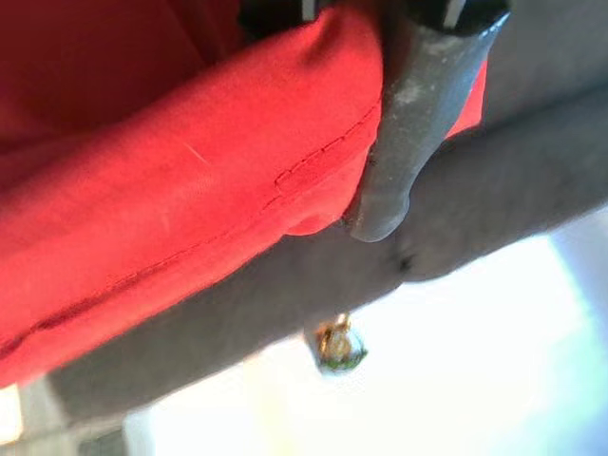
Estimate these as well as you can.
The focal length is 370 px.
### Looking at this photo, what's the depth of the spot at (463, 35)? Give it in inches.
About 2.0 inches from the camera.

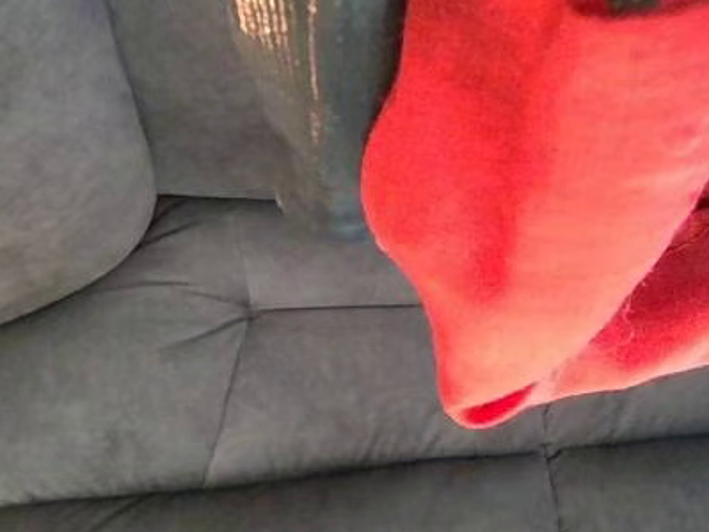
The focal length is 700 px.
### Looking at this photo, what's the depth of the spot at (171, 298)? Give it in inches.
About 31.7 inches from the camera.

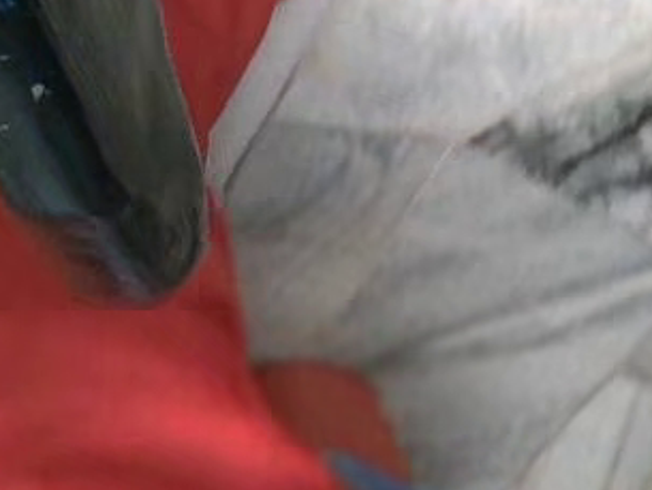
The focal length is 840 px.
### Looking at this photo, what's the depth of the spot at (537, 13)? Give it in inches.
About 25.2 inches from the camera.

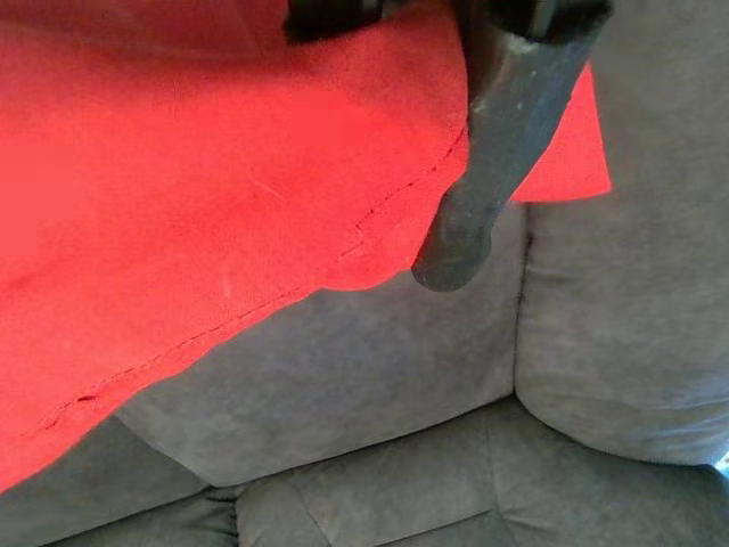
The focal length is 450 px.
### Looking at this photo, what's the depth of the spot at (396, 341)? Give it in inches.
About 18.9 inches from the camera.

